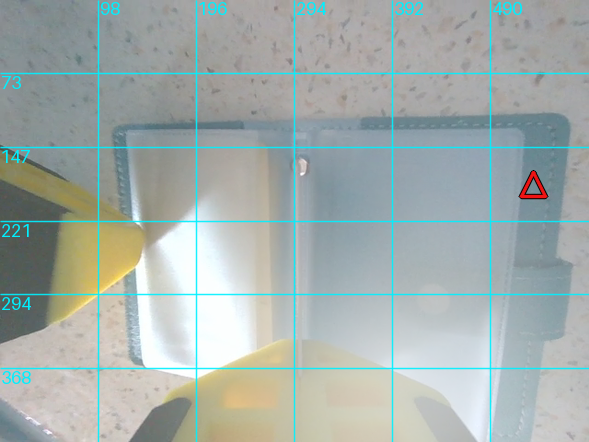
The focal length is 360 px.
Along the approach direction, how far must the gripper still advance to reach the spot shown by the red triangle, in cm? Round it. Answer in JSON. {"value_cm": 3}
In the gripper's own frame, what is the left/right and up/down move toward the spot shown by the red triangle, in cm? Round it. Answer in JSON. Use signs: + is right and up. {"right_cm": 7, "up_cm": 4}
